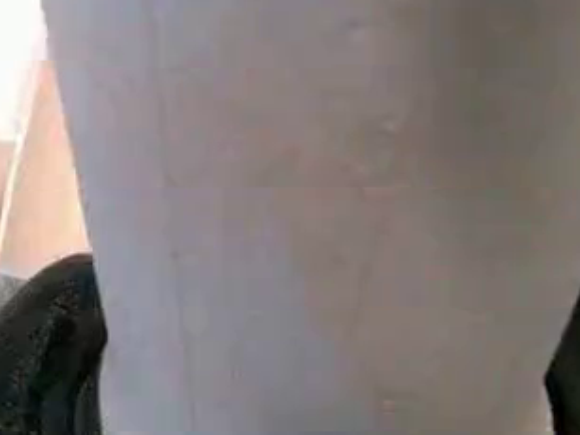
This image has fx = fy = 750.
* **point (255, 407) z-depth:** 2.4 inches.
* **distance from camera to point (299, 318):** 2.1 inches.
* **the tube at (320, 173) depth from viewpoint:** 1.8 inches.
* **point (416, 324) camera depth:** 2.1 inches.
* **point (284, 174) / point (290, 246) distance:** 0.2 inches.
